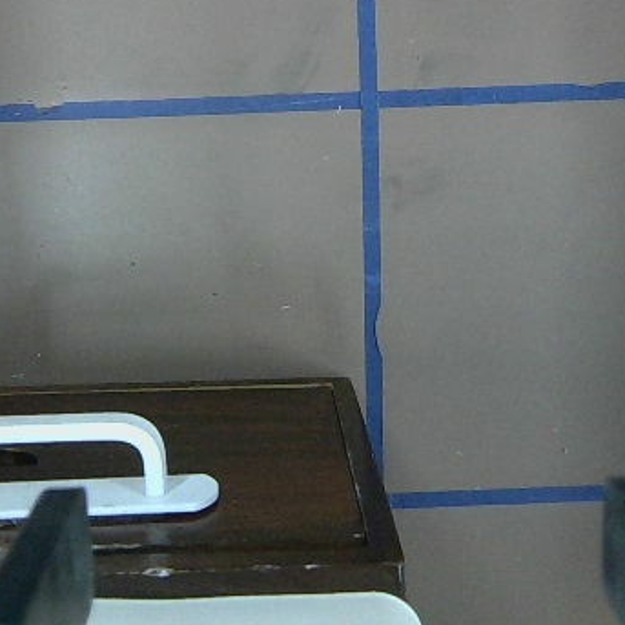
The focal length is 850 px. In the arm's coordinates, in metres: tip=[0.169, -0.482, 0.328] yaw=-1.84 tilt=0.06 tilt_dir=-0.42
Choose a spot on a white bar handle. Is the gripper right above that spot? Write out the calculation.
White bar handle: at (130, 429)
Going straight down, the gripper lands at: (298, 270)
Error right in the picture ≈ -0.074 m
Error up in the picture ≈ -0.045 m
Picture right, in the arm's axes = (cos(yaw), sin(yaw)) = (cos(-1.84), sin(-1.84)) = (-0.266, -0.964)
Picture up, in the arm's axes = (-sin(yaw), cos(yaw)) = (0.964, -0.266)
Move = error right × picture right + error up × picture up = -0.074 × (-0.266, -0.964) + (-0.045) × (0.964, -0.266) = (-0.024, 0.083) m
Target = tip + move = (0.169, -0.482) + (-0.024, 0.083) = (0.145, -0.399) m
Distance to move = √((-0.024)² + 0.083²) = 0.086 m
Lined up (within 0.02 m)? 0.086 ≥ 0.02, so no
